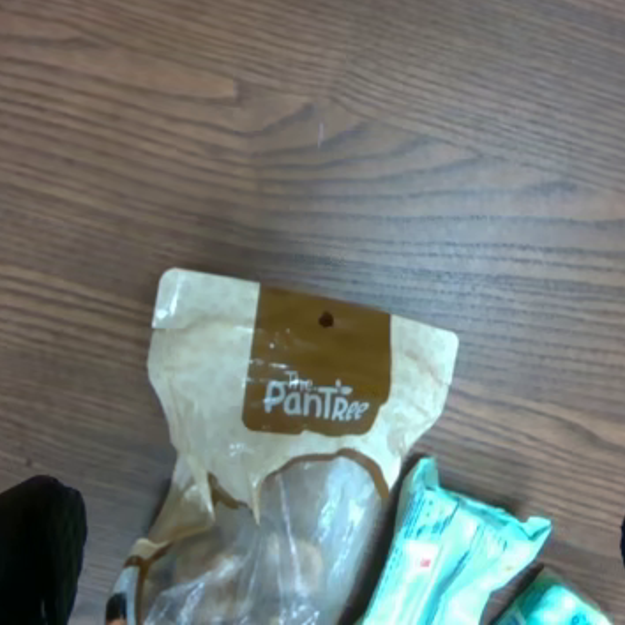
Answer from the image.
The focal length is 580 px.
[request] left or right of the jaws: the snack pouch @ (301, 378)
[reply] left
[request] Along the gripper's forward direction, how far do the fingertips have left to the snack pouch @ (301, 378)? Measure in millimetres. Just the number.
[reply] 142
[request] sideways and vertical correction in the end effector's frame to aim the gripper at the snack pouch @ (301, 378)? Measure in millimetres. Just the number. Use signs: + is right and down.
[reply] -20, 66
